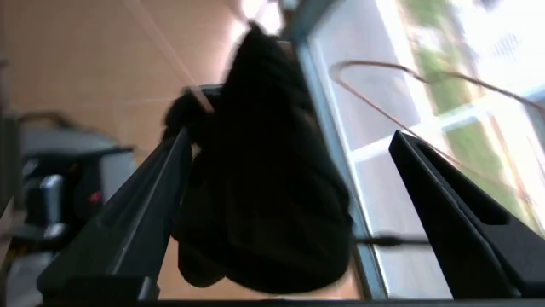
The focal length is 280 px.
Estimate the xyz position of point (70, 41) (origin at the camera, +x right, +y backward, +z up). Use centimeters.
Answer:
(-84.6, -114.2, 47.5)

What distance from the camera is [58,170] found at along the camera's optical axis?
33.21 inches

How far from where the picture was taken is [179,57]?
130.6 cm

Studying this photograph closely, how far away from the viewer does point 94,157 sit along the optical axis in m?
0.86

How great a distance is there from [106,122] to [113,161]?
33.9cm

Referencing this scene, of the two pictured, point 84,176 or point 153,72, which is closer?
point 84,176

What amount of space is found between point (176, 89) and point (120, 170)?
0.53m

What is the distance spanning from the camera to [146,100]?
1.21 meters

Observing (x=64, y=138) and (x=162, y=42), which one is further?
(x=162, y=42)

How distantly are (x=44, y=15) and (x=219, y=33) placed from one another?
73.0 centimetres

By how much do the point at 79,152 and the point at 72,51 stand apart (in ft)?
1.85

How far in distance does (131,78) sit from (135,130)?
9.46 inches

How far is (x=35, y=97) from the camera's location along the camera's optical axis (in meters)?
1.05

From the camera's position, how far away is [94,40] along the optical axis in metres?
1.18

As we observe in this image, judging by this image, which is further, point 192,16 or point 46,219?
point 192,16

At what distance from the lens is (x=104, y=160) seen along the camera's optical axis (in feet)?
2.85

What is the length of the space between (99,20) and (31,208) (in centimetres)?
86.0

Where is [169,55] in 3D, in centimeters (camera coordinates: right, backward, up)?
(-48.1, -129.0, 46.3)

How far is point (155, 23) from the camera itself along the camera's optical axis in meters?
1.31

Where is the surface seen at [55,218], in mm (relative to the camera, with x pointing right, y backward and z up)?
(-652, -822, -195)

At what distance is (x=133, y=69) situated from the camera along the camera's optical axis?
1215 mm
